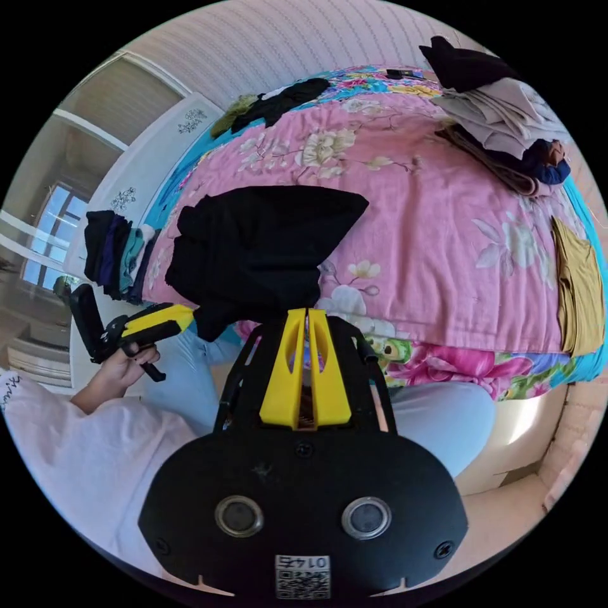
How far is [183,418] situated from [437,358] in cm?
49.2

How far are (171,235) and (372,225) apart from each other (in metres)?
0.73

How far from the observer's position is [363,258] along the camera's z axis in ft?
0.84

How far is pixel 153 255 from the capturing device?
0.62 meters

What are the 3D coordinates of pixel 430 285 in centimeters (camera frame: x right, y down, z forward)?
(18.0, -3.3, 21.1)

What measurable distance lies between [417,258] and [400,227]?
0.192 feet

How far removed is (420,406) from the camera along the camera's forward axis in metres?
0.23

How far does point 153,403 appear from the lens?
305 mm

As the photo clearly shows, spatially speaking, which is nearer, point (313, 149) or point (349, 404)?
point (349, 404)

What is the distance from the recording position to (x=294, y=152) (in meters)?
0.40

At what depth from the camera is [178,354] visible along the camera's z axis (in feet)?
1.36

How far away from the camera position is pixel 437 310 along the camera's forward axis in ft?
0.68

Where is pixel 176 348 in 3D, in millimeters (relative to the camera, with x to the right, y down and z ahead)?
(-358, 109, 428)

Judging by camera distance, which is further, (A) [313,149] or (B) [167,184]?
(B) [167,184]

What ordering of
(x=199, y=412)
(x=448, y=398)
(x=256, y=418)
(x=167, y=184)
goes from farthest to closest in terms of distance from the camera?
(x=167, y=184), (x=199, y=412), (x=448, y=398), (x=256, y=418)

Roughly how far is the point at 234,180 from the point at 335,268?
506 mm

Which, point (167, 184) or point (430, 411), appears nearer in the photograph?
point (430, 411)

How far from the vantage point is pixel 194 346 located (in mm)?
474

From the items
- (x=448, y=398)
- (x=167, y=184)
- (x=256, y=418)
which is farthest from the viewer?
(x=167, y=184)

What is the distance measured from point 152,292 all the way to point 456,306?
2.945 feet

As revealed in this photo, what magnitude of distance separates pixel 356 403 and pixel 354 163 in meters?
0.43

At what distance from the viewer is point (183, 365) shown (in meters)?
0.40

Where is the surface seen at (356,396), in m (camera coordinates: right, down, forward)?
(0.021, 0.035, 0.065)
